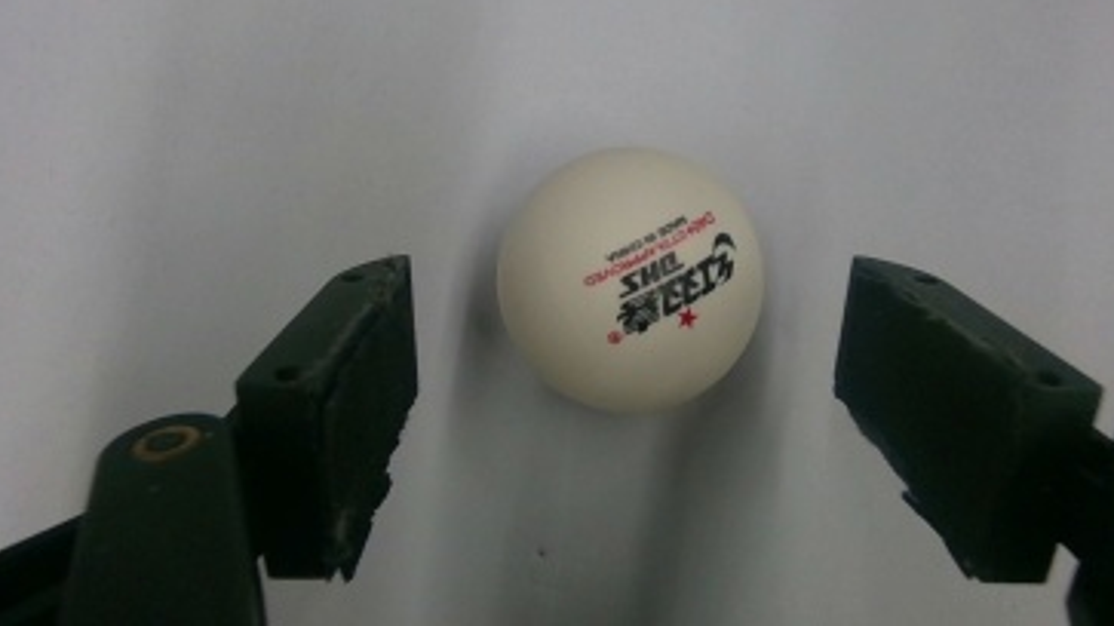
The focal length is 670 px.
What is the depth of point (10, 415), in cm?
12.7
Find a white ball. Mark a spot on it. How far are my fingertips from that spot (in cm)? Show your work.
Where the fingertips would meet: at (627, 302), depth ≈ 11.4 cm
White ball: at (630, 274), depth ≈ 8.7 cm
Ahead = object depth − fingertip depth = 8.7 − 11.4 = -2.7 cm
Right of the fingertips ≈ -0.2 cm
Down from the fingertips ≈ -0.5 cm
Distance = √(ahead² + right² + down²) = √((-2.7)² + (-0.2)² + (-0.5)²) = 2.8 cm
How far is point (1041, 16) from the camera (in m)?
0.13
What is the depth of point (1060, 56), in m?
0.13
